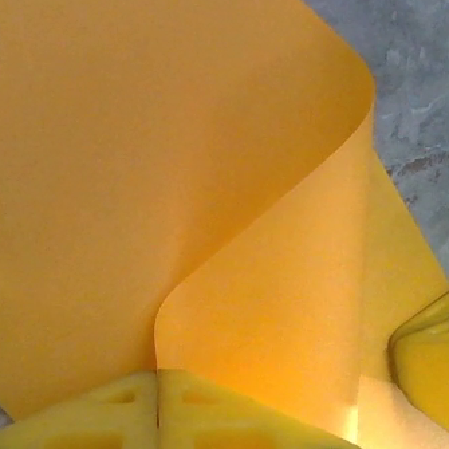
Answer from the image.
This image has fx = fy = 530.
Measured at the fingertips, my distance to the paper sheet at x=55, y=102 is 5.5 centimetres.
